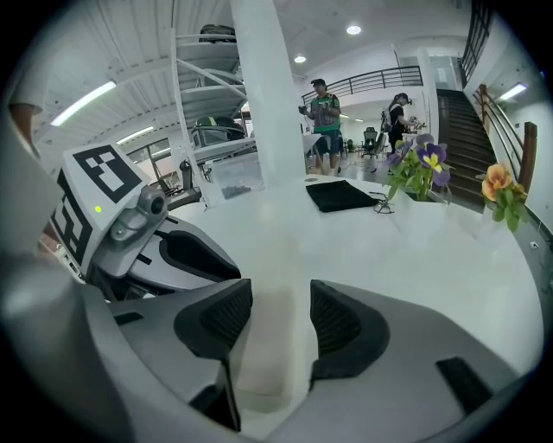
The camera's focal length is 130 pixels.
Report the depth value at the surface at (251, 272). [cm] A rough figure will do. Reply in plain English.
Seen from the camera, the surface at (251, 272) lies at a depth of 17 cm.
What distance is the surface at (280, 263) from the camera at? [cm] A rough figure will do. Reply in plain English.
Along the camera's viewing axis, the surface at (280, 263) is 18 cm out.
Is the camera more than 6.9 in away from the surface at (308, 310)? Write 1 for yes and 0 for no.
0
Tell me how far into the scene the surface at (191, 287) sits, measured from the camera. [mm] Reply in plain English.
The surface at (191, 287) has a depth from the camera of 90 mm.
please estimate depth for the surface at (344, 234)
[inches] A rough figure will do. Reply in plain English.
Looking through the camera, the surface at (344, 234) is about 8 in away.
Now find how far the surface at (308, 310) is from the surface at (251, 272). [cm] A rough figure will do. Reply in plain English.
Going straight from the surface at (251, 272) to the surface at (308, 310) covers 9 cm.
